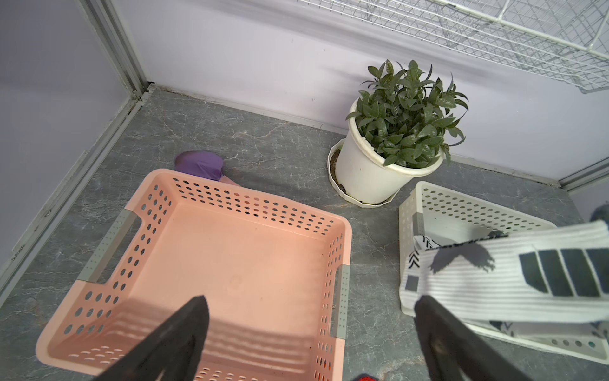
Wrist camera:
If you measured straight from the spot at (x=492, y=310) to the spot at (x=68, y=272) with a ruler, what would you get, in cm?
52.7 cm
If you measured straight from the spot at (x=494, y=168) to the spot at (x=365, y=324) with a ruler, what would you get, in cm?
55.1 cm
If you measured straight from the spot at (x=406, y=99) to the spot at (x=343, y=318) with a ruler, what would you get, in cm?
29.5 cm
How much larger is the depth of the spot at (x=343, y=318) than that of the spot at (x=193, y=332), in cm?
17.6 cm
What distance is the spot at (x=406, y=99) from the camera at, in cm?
31.5 cm
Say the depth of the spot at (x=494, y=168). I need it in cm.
58.7 cm
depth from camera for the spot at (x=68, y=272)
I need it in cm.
29.5 cm
